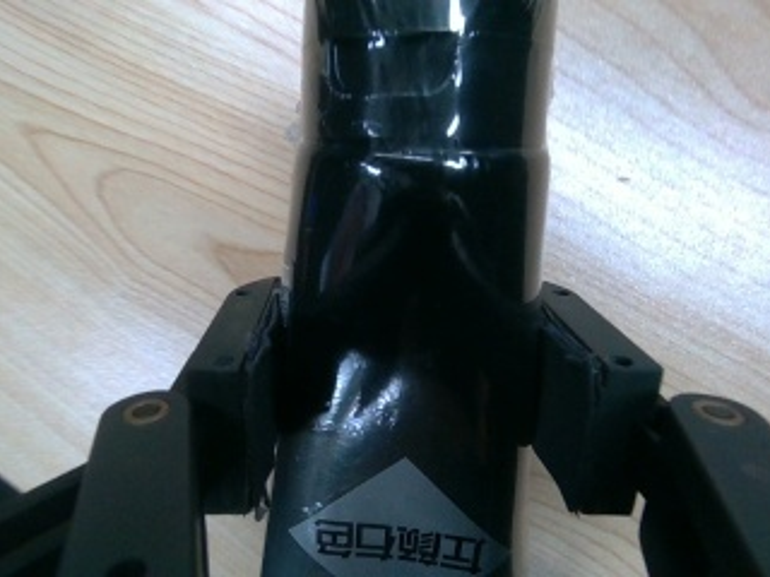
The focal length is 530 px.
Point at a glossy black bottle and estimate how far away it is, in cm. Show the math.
Pixel: (405, 405)
Edges: (287, 279), (532, 298)
Size in the image = sqrt((532 - 287)^2 + (298 - 279)^2) = 246 px
Real size: about 3.8 cm
Depth = focal length * real size / size in the image = 530 * 3.8 / 246 = 8.2 cm
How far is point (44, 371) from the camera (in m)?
0.161
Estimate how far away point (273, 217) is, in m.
0.145
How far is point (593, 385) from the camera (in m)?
0.072
